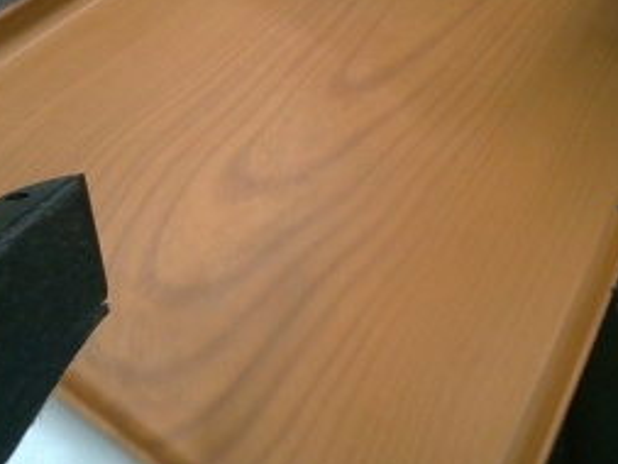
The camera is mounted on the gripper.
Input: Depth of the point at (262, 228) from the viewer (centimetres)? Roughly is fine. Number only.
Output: 21
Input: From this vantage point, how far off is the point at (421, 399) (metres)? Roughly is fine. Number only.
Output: 0.19
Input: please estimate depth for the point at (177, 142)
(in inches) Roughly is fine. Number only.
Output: 9
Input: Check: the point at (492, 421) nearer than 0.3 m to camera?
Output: yes
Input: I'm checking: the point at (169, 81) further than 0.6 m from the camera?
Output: no
